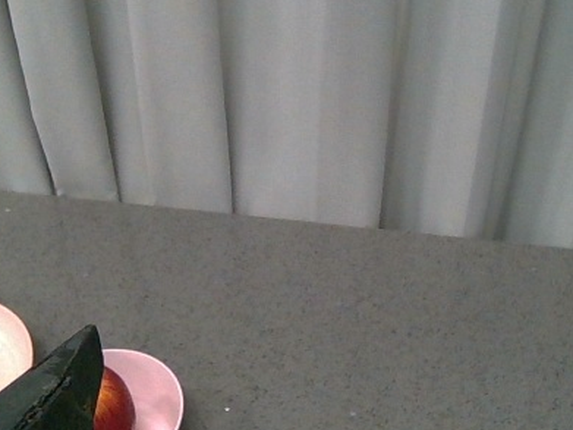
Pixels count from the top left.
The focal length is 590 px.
> In this picture, how far from the camera is point (383, 363)? Measure in centimeters.
50 cm
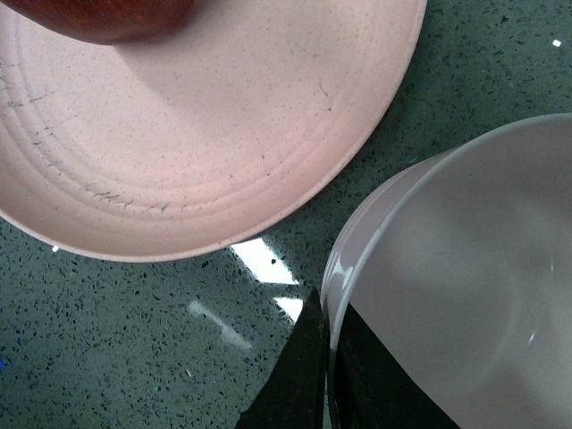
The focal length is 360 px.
> In this picture, how far from the camera is point (88, 214)? Measure in centimeters.
16 cm
